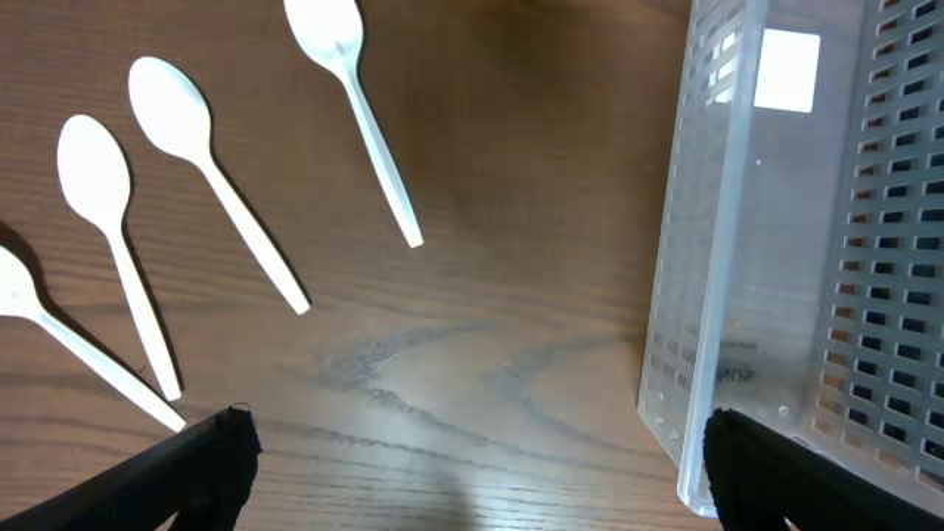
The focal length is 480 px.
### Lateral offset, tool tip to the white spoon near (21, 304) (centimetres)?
left 25.4 centimetres

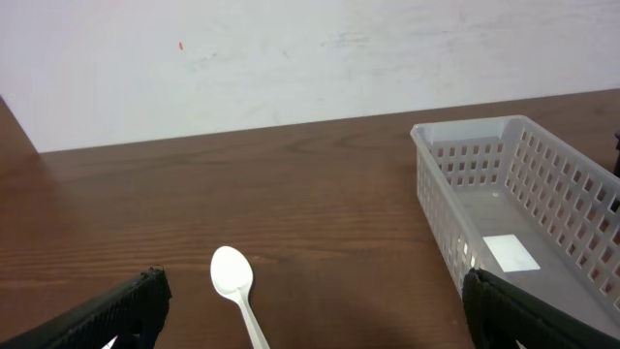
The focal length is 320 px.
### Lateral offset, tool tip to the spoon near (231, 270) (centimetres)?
left 8.0 centimetres

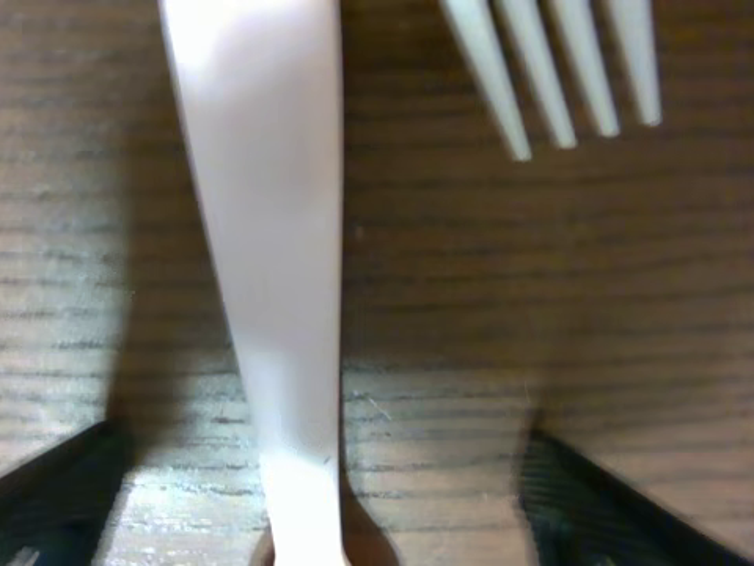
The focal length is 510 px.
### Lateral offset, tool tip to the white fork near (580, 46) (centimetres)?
right 3.6 centimetres

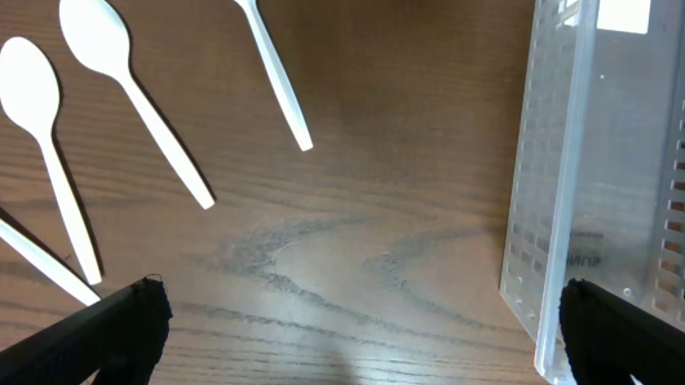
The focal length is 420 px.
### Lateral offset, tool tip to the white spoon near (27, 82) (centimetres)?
left 21.6 centimetres

